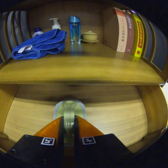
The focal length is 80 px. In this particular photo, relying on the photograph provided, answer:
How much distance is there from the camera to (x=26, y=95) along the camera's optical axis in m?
0.215

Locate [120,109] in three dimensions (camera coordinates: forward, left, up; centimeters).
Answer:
(20.7, -11.5, -8.5)

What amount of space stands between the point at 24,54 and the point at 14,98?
0.187 meters

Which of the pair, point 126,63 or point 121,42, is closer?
point 126,63

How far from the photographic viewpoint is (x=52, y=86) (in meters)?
0.252

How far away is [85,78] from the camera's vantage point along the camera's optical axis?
130 millimetres

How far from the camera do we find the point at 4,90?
15.4 centimetres

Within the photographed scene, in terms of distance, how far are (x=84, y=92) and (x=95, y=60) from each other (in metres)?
0.116

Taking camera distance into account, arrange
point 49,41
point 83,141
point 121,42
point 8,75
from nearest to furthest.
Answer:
point 83,141, point 8,75, point 49,41, point 121,42

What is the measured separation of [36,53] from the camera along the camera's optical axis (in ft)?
0.579

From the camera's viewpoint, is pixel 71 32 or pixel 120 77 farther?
pixel 71 32

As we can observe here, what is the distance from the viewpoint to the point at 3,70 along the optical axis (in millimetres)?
147

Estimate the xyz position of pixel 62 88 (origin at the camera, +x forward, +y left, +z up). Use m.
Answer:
(0.248, 0.069, -0.017)

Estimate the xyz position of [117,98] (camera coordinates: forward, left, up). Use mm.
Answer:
(234, -110, -52)

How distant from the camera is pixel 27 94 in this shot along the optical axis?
0.712ft

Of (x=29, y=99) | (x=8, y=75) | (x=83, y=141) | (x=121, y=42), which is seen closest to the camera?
(x=83, y=141)

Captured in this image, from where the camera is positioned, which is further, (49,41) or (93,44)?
(93,44)

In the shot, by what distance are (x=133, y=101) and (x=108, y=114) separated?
4.54 inches

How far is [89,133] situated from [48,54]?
25.1 centimetres

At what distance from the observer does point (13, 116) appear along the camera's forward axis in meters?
0.151

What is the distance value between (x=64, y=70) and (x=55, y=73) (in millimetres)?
19

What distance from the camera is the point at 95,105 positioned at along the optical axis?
0.699 ft

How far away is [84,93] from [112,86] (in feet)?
0.358
